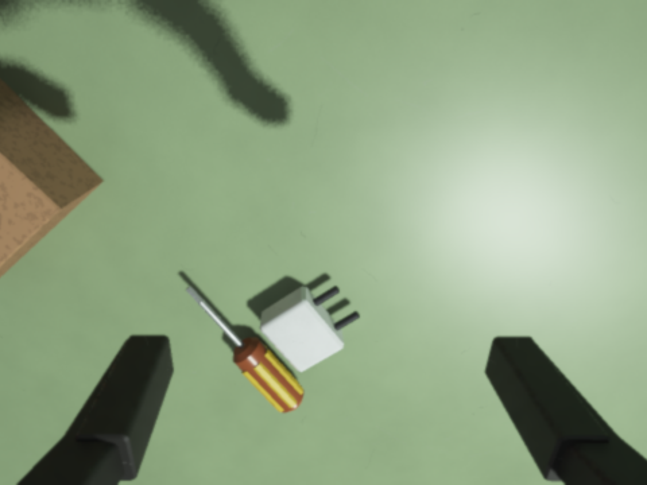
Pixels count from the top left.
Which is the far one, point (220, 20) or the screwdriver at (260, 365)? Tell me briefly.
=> The screwdriver at (260, 365) is further.
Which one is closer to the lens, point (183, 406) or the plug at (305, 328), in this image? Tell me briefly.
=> The plug at (305, 328) is the nearer one.
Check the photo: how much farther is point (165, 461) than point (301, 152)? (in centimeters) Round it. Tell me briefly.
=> That's about 8 centimetres.
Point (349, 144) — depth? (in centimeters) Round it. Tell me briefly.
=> Maybe 21 centimetres.
